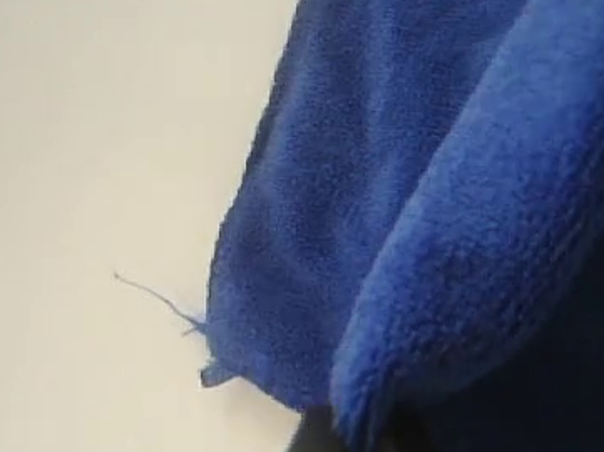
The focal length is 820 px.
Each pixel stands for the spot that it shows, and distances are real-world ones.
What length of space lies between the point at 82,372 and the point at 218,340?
3.81 inches

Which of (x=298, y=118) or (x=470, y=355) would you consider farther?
(x=298, y=118)

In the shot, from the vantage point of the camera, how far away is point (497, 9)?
0.194 metres

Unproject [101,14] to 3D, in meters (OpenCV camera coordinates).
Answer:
(-0.078, -0.082, 0.329)

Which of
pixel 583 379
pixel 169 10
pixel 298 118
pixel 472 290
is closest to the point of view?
pixel 472 290

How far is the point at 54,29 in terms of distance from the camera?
13.71 inches

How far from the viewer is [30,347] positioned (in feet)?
1.042

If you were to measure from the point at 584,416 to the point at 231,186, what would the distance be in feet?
0.465

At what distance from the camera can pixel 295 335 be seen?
0.672 ft

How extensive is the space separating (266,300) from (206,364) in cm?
5.5

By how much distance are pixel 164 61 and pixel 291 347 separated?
13.7cm

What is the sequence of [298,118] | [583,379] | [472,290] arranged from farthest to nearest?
1. [298,118]
2. [583,379]
3. [472,290]

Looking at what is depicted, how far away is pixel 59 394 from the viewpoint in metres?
0.301

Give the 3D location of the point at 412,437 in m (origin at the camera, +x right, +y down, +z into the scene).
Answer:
(0.014, 0.027, 0.102)

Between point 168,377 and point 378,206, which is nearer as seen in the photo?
point 378,206

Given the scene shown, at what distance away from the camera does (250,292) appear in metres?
0.213

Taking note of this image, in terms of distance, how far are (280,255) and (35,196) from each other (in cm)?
15.9

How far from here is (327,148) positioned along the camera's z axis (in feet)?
0.693

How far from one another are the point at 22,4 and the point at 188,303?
176 millimetres

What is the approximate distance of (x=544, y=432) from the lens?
0.159 m

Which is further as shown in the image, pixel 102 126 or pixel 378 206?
pixel 102 126

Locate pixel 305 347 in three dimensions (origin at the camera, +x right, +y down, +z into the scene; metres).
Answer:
(0.001, 0.030, 0.203)

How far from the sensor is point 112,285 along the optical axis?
0.965ft
